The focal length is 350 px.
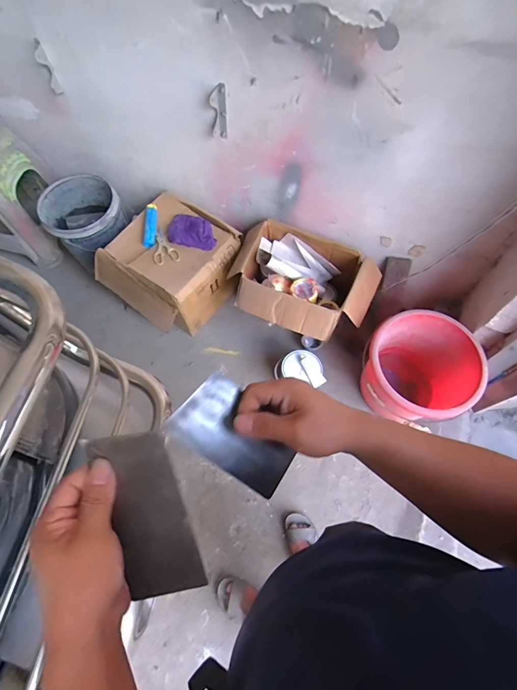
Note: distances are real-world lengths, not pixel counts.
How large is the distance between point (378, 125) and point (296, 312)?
2.010 ft

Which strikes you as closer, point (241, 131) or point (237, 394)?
point (237, 394)

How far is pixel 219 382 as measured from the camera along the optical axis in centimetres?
34.5

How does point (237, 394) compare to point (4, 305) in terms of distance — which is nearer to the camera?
point (237, 394)

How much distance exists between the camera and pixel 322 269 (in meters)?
1.46

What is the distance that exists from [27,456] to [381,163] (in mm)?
1160

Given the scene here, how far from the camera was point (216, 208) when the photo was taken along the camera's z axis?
60.49 inches

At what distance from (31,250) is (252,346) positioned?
112.6cm

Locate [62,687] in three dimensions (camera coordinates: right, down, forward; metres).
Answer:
(-0.127, 0.221, 0.228)

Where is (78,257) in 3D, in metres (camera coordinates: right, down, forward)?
(-0.797, -0.388, 1.562)

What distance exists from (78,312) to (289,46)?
122.2cm

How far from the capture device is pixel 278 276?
135.5 centimetres

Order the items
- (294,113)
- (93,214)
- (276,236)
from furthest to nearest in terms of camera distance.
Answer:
(93,214) > (276,236) > (294,113)

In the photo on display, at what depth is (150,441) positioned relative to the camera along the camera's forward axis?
0.28 m

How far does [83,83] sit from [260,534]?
175.2 cm

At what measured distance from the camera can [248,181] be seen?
134.3 cm

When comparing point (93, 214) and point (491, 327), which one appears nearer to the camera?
point (491, 327)

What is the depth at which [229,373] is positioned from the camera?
147.6 centimetres

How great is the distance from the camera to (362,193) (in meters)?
1.19

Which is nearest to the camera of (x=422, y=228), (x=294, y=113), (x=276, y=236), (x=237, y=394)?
(x=237, y=394)

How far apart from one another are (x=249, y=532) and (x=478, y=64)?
4.851ft

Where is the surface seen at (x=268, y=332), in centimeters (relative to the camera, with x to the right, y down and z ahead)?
(4.4, -5.5, 154.6)

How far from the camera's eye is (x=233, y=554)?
3.861 feet
